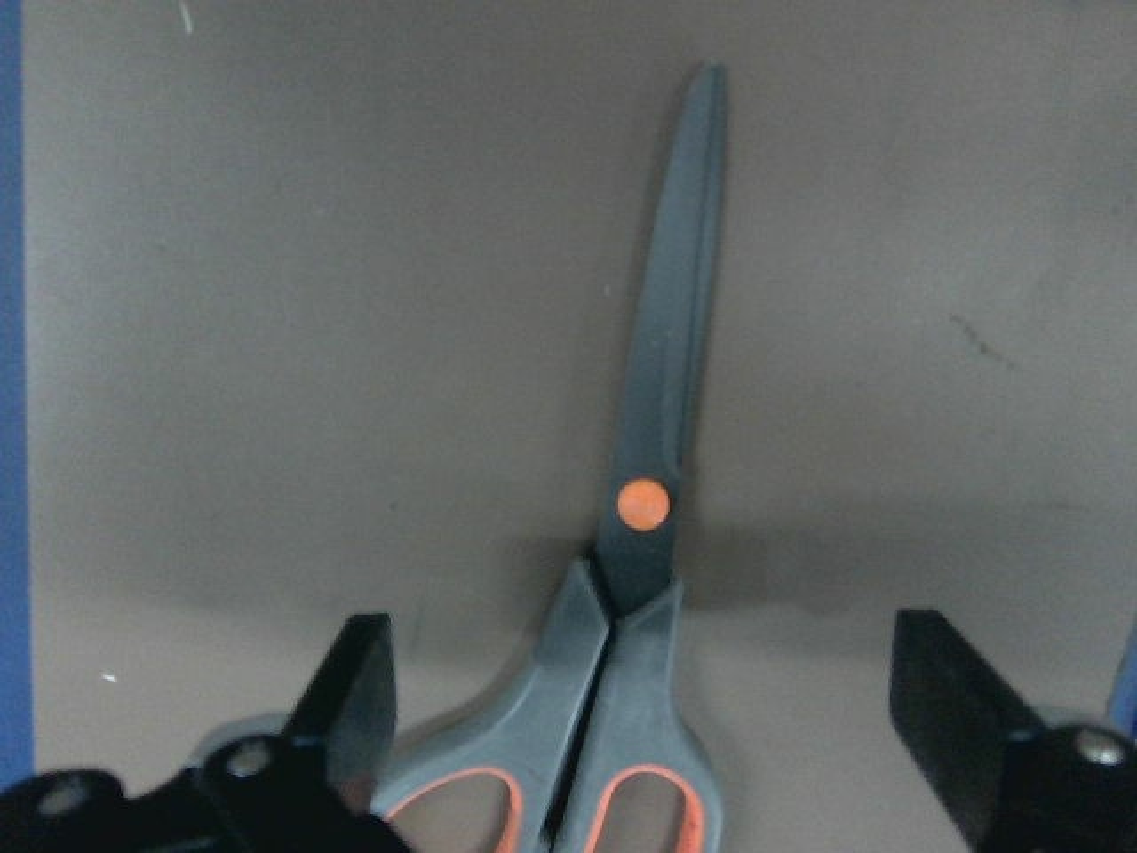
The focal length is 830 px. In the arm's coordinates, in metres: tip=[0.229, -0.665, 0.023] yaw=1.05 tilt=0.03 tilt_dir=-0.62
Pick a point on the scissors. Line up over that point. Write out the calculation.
Scissors: at (642, 587)
Spot straight below the gripper: (642, 616)
Gap right in the image ≈ 0.000 m
Gap up in the image ≈ 0.006 m
Image right, in the arm's axes = (cos(yaw), sin(yaw)) = (cos(1.05), sin(1.05)) = (0.498, 0.867)
Image up, in the arm's axes = (-sin(yaw), cos(yaw)) = (-0.867, 0.498)
Move = gap right * image right + gap up * image up = 0.000 * (0.498, 0.867) + 0.006 * (-0.867, 0.498) = (-0.005, 0.003) m
Goal = tip + move = (0.229, -0.665) + (-0.005, 0.003) = (0.224, -0.662) m
Length of the move = sqrt((-0.005)^2 + 0.003^2) = 0.006 m
Lined up before the move (within 0.02 m)? 0.006 < 0.02, so yes
